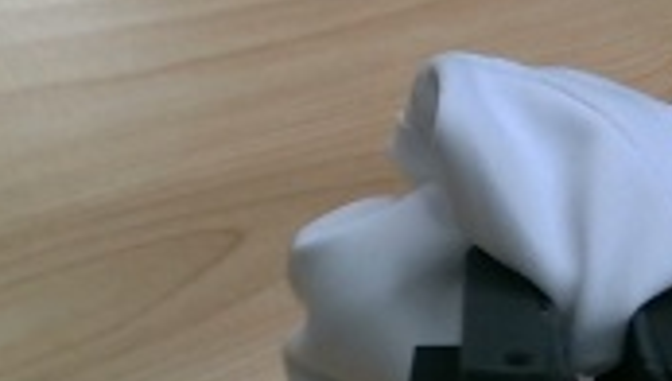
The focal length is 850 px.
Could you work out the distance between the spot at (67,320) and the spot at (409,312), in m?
~0.086 m.

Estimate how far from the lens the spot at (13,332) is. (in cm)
~16.5 cm.

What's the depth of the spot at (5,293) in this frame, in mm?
~169 mm.

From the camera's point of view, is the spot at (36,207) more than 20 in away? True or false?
False.

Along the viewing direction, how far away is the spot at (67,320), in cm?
~16.8 cm.

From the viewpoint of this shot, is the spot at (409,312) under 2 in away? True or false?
False.

